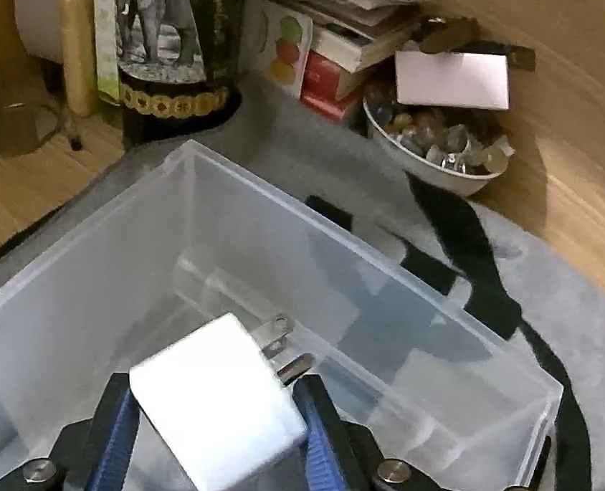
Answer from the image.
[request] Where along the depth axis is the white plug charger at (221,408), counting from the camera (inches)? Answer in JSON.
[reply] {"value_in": 3.8}
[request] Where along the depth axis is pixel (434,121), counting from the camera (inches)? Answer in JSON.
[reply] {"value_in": 10.6}
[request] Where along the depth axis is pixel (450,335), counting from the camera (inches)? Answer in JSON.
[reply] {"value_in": 5.6}
